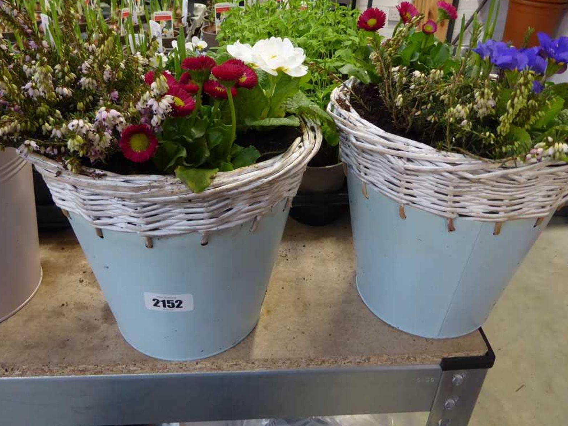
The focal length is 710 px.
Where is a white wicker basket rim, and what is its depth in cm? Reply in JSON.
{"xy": [175, 196], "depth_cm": 71.4}
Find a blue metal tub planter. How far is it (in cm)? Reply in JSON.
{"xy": [182, 246], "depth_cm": 75.5}
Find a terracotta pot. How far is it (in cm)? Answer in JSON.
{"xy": [532, 15], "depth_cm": 261.3}
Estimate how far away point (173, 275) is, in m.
0.78
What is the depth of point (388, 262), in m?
0.88
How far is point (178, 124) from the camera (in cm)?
74.9
